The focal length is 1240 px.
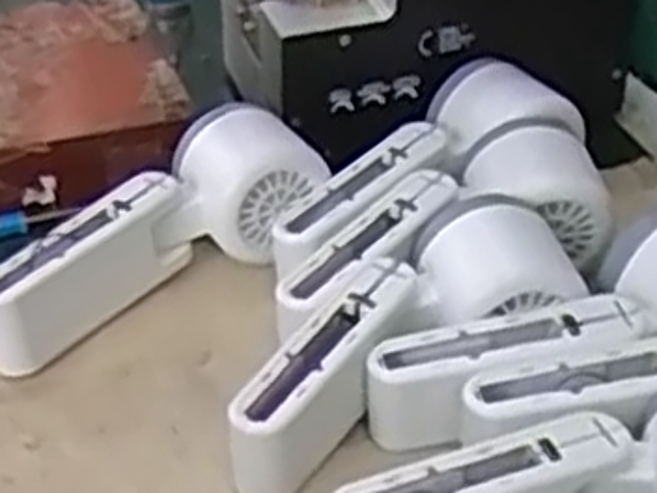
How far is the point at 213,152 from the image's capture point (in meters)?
0.55

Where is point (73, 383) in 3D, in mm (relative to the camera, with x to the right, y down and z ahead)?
(-102, 55, 491)

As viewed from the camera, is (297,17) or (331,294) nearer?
(331,294)

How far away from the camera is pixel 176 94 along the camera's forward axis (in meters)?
0.60

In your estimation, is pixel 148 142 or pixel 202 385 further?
pixel 148 142

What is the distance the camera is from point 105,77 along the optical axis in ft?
2.03

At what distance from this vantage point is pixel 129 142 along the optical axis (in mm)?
575

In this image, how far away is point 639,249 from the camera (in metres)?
0.49

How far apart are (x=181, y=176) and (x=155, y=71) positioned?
92mm

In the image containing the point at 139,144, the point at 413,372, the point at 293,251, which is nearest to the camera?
the point at 413,372

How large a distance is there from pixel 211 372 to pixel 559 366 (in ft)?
0.46

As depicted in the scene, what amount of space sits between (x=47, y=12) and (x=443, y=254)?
0.29 meters

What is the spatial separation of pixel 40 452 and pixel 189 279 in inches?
4.45

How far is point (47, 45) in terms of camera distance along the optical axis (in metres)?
0.65

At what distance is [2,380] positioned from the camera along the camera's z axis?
489mm

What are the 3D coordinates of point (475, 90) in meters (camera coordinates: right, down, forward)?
(0.068, -0.073, 0.582)

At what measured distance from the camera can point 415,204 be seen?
52.2 cm

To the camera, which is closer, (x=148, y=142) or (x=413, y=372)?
(x=413, y=372)

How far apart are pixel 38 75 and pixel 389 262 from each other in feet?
0.76

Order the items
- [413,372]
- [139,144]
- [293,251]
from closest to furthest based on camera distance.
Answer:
[413,372], [293,251], [139,144]

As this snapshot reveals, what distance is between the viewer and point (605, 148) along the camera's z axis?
2.099 feet

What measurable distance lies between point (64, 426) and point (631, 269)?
22.5cm

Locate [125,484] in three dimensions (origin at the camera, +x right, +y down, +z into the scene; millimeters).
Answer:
(-73, 86, 444)
